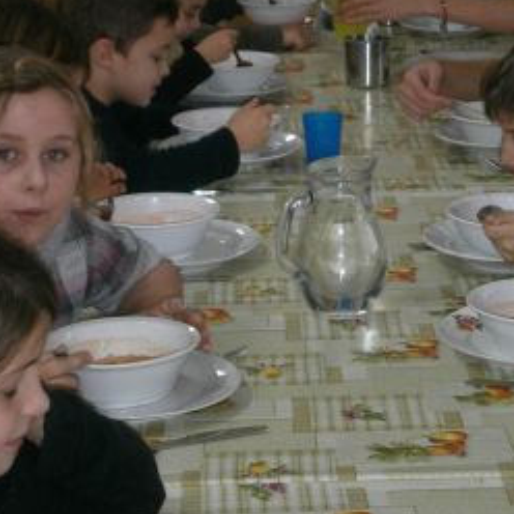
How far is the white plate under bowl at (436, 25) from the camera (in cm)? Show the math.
Opposite edges: (399, 25), (478, 28)
True size: about 18.8 cm
Size in the image = sqrt((478 - 399)^2 + (28 - 25)^2) = 79 px
Focal length: about 1700 px
Distance from the camera = focal length * true size / size in the image = 1700 * 18.8 / 79 = 404.6 cm
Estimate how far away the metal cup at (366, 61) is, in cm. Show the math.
Opposite edges: (366, 33), (366, 90)
True size: about 11.7 cm
Size in the image = 90 - 33 = 57 px
Distance from the camera = focal length * true size / size in the image = 1700 * 11.7 / 57 = 348.9 cm
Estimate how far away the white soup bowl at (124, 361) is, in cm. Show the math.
Opposite edges: (49, 346), (199, 346)
True size: about 16.5 cm
Size in the image = 199 - 49 = 150 px
Distance from the camera = focal length * true size / size in the image = 1700 * 16.5 / 150 = 187.0 cm
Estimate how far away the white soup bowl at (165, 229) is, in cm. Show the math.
Opposite edges: (111, 213), (218, 212)
True size: about 15.3 cm
Size in the image = sqrt((218 - 111)^2 + (213 - 212)^2) = 107 px
Distance from the camera = focal length * true size / size in the image = 1700 * 15.3 / 107 = 243.1 cm
